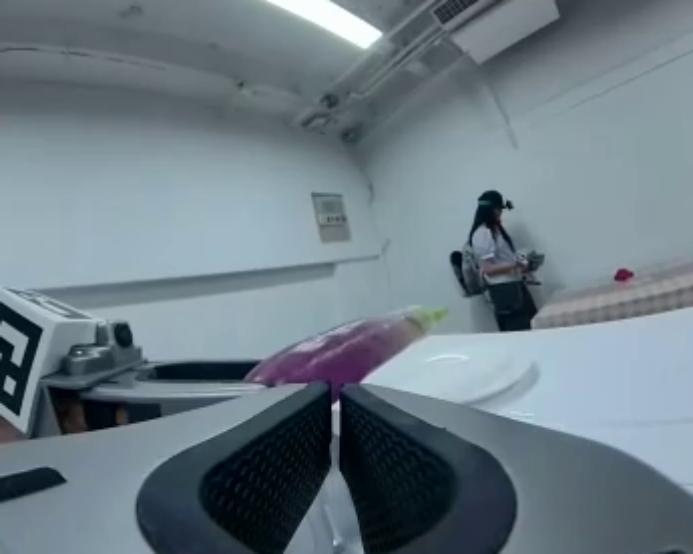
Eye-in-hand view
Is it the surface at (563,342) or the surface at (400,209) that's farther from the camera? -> the surface at (400,209)
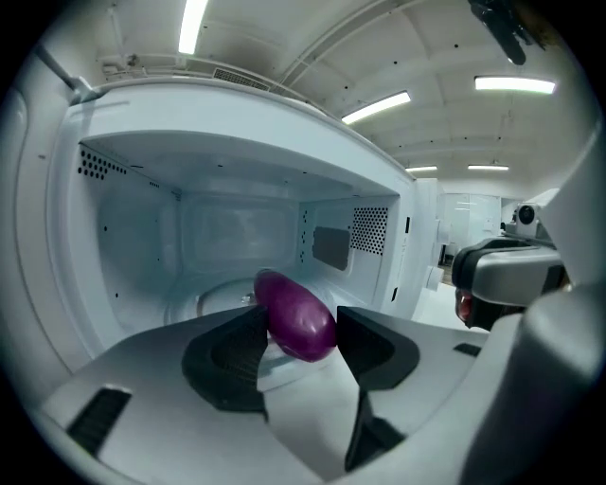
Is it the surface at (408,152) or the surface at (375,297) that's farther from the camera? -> the surface at (408,152)
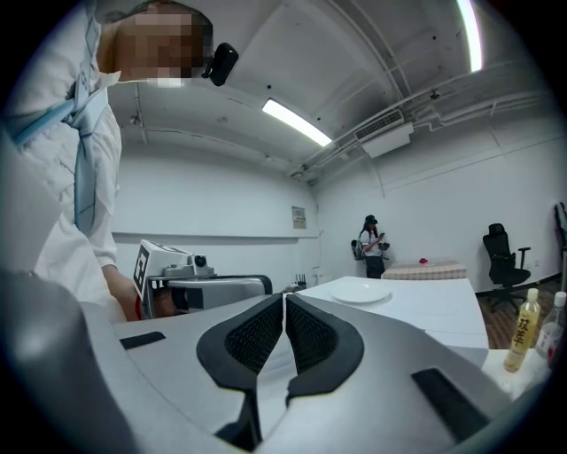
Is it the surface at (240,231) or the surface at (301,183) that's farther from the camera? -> the surface at (301,183)
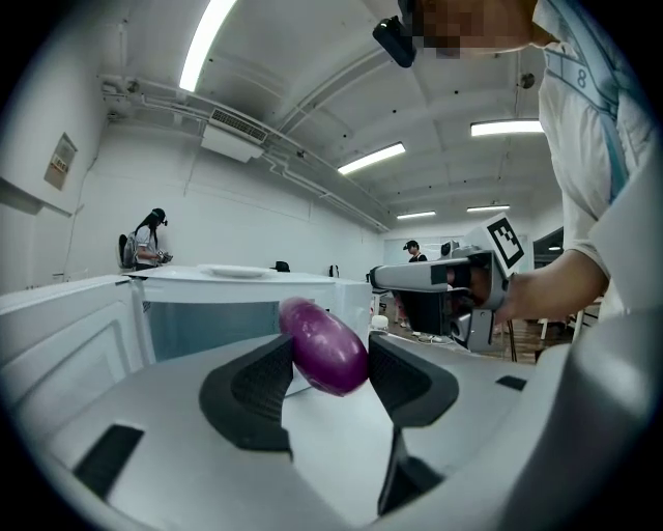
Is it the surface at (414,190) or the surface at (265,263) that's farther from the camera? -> the surface at (414,190)
